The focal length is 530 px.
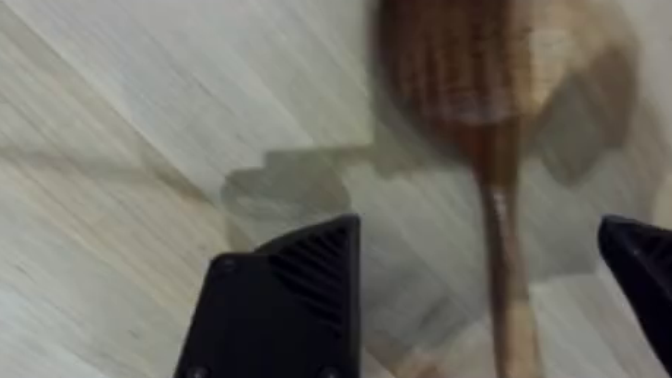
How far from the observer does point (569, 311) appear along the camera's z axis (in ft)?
0.81

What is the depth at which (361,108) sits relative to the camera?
0.646 feet

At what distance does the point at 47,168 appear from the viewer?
0.631 feet

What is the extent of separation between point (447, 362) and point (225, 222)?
0.416 ft

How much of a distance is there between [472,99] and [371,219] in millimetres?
63

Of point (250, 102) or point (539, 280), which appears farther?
point (539, 280)

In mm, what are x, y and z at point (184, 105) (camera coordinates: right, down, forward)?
(-53, -29, 189)

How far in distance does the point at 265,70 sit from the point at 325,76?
0.069ft

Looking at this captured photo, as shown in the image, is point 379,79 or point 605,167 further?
point 605,167

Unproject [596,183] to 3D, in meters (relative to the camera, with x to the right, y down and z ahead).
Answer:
(0.111, -0.002, 0.222)

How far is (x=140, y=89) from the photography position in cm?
18.5

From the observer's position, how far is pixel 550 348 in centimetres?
25.5

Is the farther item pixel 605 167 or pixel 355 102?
pixel 605 167

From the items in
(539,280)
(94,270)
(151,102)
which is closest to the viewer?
(151,102)

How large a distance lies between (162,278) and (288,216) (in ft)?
0.18

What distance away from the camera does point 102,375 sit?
0.23 m

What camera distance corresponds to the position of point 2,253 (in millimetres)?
204

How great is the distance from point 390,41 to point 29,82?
0.12 m

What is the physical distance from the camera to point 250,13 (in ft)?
0.59

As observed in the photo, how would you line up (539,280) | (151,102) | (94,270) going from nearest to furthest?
(151,102), (94,270), (539,280)

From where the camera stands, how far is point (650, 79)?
20.6 cm

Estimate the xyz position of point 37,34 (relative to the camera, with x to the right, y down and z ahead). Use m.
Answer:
(-0.095, -0.049, 0.175)

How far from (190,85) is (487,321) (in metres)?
0.17
